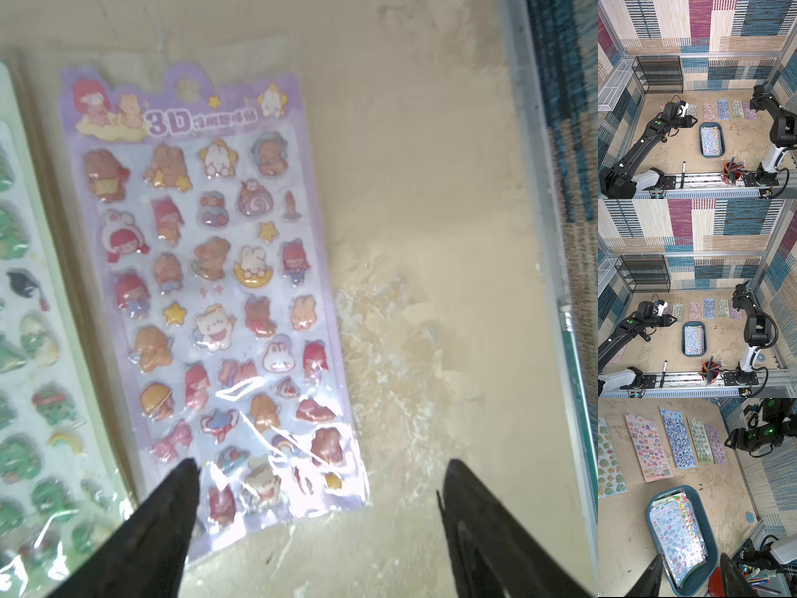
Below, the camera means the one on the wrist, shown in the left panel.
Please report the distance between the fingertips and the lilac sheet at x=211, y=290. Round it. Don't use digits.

Four inches.

